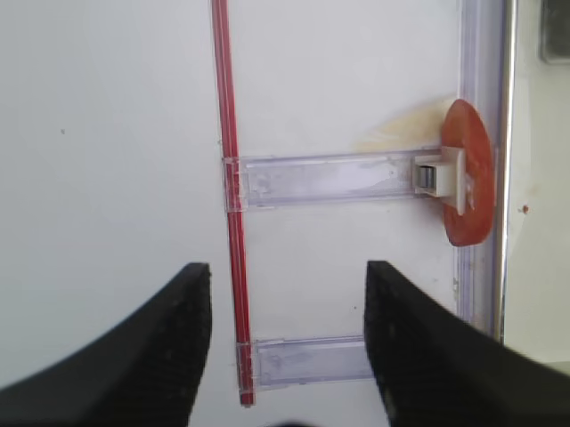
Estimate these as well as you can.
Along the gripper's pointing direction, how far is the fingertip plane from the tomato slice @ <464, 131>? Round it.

The axial distance from the jaws to the tomato slice is 0.15 m.

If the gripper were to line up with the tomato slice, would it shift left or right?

With the gripper as reference, the tomato slice sits to the right.

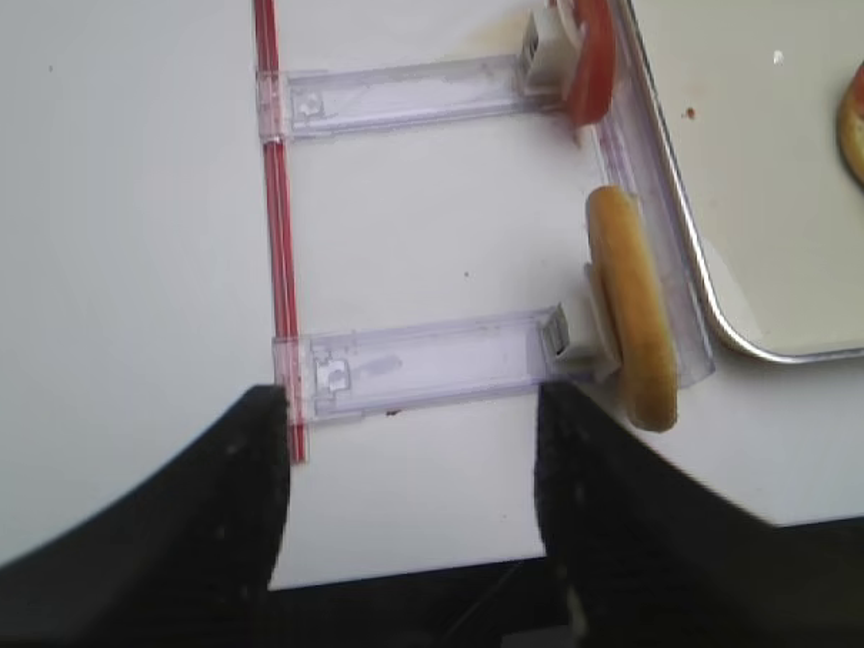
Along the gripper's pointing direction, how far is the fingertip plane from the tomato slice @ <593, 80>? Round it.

The axial distance from the jaws to the tomato slice @ <593, 80> is 0.21 m.

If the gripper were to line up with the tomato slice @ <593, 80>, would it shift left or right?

With the gripper as reference, the tomato slice @ <593, 80> sits to the right.

